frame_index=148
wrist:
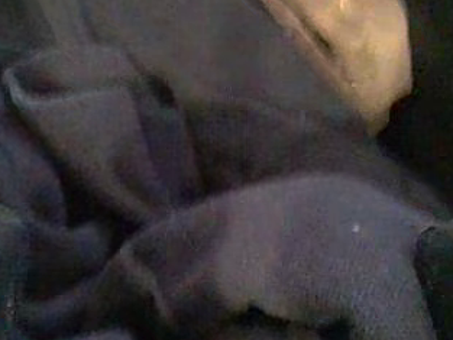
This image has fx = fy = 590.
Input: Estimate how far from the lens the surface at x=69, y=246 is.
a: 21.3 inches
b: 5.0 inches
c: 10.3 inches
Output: b
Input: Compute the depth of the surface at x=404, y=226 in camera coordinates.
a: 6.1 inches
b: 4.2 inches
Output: b
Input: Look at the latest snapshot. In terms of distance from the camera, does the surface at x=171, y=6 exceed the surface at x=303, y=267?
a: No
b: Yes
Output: b
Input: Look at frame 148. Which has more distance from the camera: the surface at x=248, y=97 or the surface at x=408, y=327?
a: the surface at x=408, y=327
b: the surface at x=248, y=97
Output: b
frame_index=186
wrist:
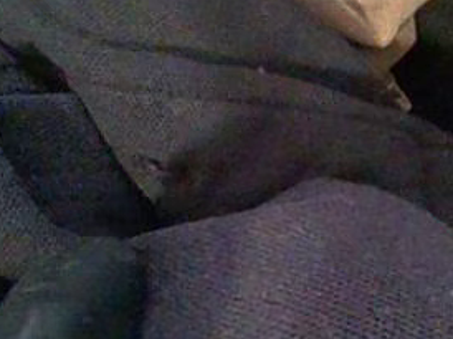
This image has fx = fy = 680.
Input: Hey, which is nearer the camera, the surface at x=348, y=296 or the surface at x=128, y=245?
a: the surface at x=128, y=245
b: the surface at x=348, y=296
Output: b
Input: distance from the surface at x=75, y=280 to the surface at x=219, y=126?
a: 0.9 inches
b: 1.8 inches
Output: b
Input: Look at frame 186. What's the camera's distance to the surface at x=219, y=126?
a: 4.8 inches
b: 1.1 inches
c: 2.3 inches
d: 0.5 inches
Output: a
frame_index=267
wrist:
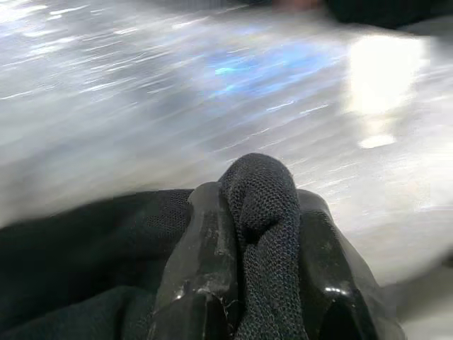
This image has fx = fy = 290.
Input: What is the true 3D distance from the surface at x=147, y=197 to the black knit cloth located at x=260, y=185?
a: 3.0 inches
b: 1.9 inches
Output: a
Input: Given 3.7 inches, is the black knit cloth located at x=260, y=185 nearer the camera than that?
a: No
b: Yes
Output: b
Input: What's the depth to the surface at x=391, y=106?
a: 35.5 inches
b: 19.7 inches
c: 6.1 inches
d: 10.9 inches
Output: c
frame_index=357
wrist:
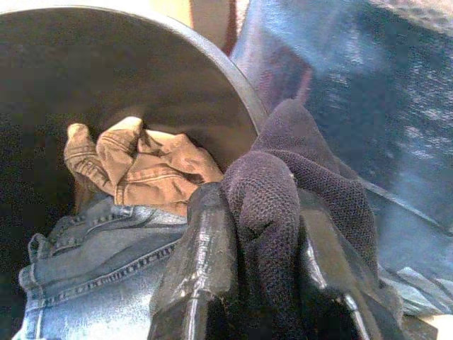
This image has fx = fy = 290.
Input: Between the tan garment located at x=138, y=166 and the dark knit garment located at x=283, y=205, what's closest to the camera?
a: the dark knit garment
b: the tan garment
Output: a
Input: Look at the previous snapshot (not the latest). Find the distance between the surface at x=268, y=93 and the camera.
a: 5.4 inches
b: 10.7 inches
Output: a
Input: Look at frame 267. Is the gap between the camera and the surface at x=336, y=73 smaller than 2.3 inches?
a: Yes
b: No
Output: b
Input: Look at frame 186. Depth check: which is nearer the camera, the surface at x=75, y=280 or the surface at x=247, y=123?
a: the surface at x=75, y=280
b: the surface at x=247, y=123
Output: a
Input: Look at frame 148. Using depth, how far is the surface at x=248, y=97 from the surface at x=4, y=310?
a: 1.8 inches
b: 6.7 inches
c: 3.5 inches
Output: c
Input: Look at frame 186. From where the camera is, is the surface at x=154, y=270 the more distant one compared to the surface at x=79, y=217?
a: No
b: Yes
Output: a
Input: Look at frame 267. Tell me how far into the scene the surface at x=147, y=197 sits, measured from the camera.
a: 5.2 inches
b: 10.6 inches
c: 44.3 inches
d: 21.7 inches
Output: a
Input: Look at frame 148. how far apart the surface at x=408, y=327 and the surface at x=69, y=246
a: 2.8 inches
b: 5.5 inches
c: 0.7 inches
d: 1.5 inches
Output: a
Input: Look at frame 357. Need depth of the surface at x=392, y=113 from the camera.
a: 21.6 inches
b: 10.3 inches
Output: b
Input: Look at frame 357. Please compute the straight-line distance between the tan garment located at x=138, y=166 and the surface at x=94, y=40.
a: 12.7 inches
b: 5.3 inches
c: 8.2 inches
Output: b
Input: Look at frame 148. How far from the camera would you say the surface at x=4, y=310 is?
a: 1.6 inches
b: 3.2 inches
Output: b
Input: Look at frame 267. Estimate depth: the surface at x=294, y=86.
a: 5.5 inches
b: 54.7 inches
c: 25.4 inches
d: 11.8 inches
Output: a
